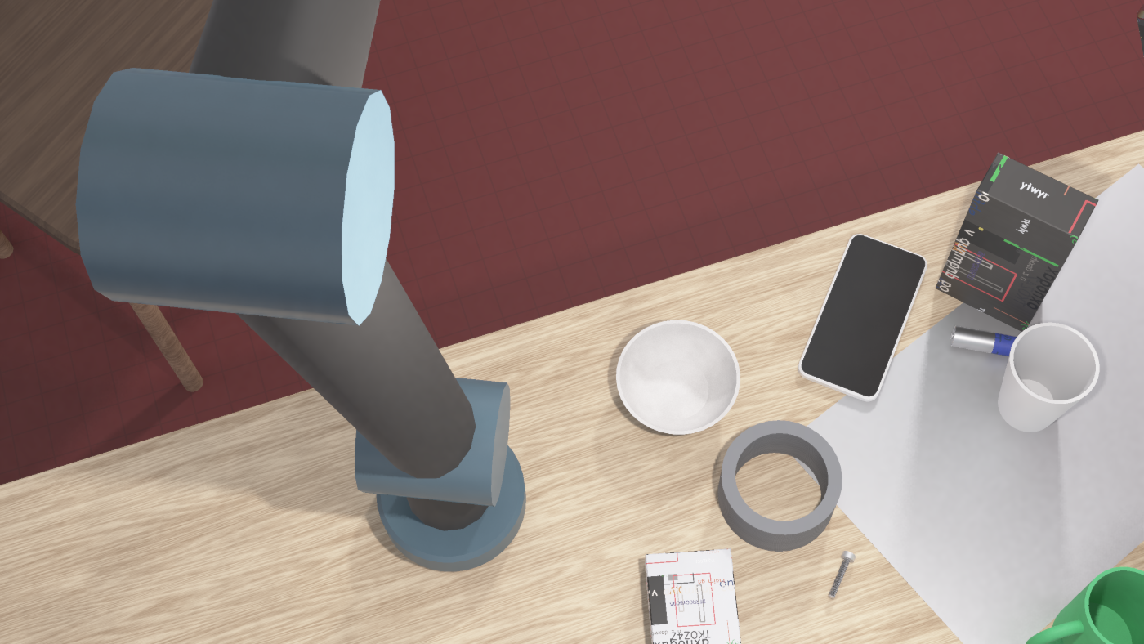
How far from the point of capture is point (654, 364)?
1.37m

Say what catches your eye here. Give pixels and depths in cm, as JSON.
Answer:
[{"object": "box", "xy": [1014, 241], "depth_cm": 127.2}]

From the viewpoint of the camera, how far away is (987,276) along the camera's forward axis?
52.68 inches

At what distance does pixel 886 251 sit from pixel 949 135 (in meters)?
1.06

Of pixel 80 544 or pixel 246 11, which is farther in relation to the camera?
pixel 80 544

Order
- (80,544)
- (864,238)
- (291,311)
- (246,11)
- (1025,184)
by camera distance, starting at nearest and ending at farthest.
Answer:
1. (291,311)
2. (246,11)
3. (1025,184)
4. (80,544)
5. (864,238)

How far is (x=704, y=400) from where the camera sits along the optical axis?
136.0 cm

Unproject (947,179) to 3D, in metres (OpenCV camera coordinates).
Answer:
(0.570, -0.216, 2.372)

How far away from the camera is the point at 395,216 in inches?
93.28

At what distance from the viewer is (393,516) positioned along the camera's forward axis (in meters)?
1.29

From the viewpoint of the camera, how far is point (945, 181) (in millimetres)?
2371

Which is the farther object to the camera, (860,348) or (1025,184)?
(860,348)

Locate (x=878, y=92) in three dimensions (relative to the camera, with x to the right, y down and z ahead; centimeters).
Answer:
(47.8, -35.8, 244.0)

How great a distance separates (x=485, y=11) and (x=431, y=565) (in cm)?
141.8

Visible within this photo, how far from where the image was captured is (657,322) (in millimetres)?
1397

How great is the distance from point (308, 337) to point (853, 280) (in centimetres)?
78.0

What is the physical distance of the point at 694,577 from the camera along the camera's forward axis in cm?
126.7

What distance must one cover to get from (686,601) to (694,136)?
4.163ft
